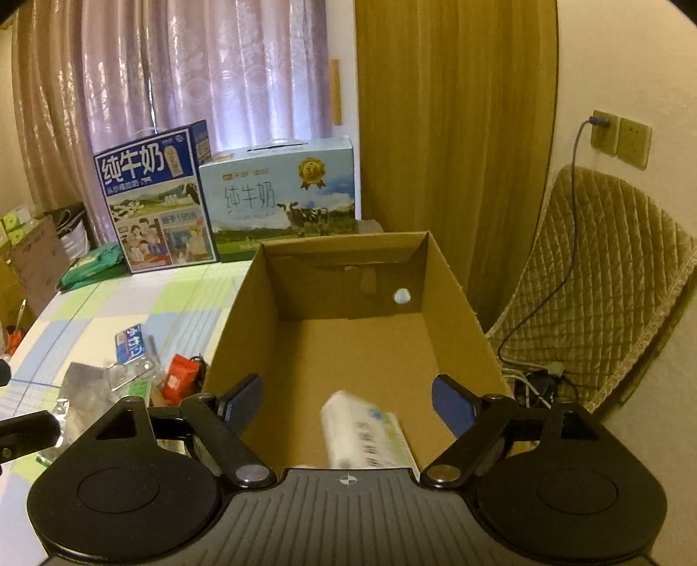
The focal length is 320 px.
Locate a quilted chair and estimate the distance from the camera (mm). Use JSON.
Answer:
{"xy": [610, 283], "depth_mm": 470}

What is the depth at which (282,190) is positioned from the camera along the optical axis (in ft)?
1.750

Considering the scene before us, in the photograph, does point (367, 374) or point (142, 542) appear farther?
point (367, 374)

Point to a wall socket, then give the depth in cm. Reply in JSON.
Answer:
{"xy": [603, 131], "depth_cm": 45.3}

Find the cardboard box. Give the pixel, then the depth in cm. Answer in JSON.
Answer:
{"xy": [453, 305], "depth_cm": 31.0}

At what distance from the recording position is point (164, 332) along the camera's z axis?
45.7 centimetres

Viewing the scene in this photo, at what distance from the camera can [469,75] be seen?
0.541 m

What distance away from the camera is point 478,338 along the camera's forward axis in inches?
9.64

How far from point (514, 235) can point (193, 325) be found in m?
0.803

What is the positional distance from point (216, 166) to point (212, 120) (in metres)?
1.031

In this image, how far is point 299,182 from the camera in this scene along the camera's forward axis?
527mm

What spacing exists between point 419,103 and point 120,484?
72.3cm

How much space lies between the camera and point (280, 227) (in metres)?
0.576

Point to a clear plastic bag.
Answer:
(87,392)

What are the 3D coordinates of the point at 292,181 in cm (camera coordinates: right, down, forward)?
(-9.2, -20.4, 52.5)

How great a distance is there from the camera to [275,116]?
49.20 inches

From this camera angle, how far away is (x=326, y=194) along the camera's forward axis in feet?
1.786

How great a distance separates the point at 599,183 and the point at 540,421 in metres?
0.663

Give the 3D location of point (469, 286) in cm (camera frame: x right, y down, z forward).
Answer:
(35.0, -4.1, 88.8)

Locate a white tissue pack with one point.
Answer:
(366, 436)

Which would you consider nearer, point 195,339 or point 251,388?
point 251,388
